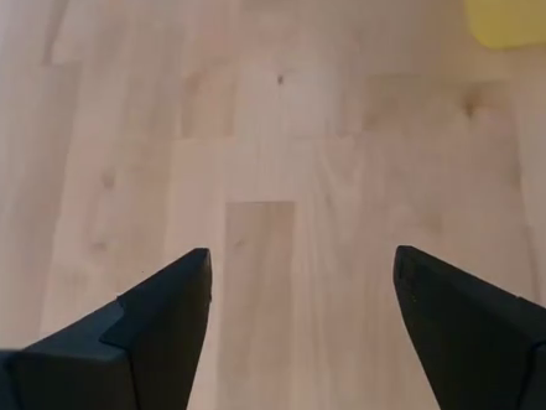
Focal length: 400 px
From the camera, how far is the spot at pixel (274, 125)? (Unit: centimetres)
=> 28.3 cm
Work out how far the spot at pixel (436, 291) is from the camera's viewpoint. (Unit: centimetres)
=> 8.4 cm
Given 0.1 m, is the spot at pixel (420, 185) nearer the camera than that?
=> nope
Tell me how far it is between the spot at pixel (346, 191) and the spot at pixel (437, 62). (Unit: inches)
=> 4.2 in
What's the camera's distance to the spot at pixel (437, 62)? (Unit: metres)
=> 0.267 m
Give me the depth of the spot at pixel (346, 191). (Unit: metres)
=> 0.262 m
